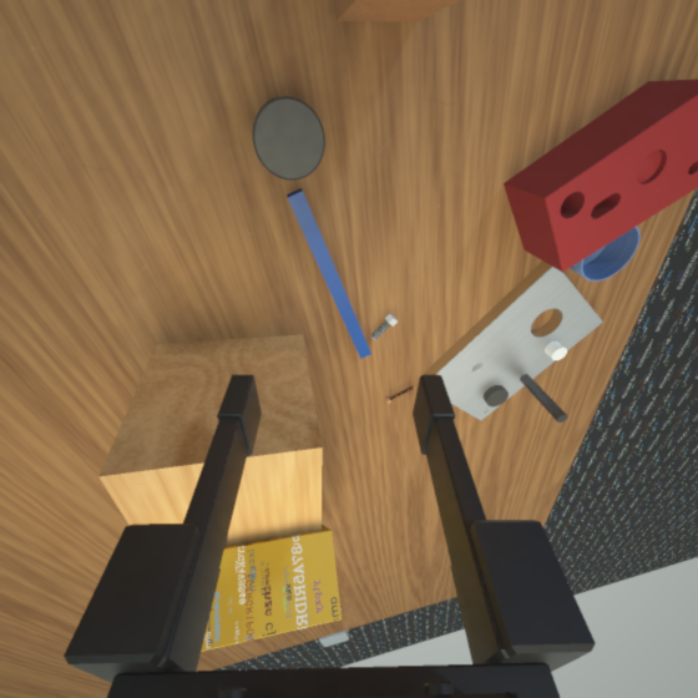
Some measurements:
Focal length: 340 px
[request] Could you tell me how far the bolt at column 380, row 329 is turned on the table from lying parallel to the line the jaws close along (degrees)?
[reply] 49
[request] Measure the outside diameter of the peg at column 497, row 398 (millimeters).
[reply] 24
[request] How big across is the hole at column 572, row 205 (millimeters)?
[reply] 16
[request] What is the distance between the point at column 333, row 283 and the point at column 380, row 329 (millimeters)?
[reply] 61
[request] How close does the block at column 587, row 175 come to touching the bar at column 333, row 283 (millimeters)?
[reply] 131
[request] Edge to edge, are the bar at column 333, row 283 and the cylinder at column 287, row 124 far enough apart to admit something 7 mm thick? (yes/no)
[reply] Yes
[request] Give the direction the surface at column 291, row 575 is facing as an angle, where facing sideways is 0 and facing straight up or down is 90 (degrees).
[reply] 30
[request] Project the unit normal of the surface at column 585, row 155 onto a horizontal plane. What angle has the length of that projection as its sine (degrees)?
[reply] 90
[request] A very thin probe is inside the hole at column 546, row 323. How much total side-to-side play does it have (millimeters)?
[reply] 31
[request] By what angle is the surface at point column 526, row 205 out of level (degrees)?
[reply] 90
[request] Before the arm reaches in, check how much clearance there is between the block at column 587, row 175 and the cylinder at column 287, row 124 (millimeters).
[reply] 131
